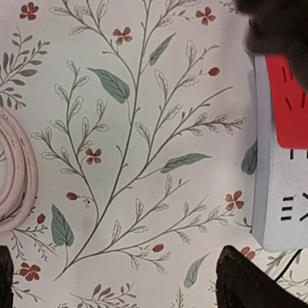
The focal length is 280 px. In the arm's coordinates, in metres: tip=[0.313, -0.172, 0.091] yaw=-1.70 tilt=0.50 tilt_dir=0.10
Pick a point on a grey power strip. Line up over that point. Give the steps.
Grey power strip: at (287, 199)
Where the gripper would land: (132, 205)
Gap right in the picture ≈ 0.099 m
Gap up in the picture ≈ 0.008 m
Picture right, in the arm's axes = (cos(yaw), sin(yaw)) = (cos(-1.70), sin(-1.70)) = (-0.129, -0.992)
Picture up, in the arm's axes = (-sin(yaw), cos(yaw)) = (0.992, -0.129)
Move = gap right · picture right + gap up · picture up = 0.099 · (-0.129, -0.992) + 0.008 · (0.992, -0.129) = (-0.005, -0.099) m
Target = tip + move = (0.313, -0.172) + (-0.005, -0.099) = (0.308, -0.271) m
Distance to move = √((-0.005)² + (-0.099)²) = 0.099 m
Lined up before the move (within 0.02 m)? 0.099 ≥ 0.02, so no
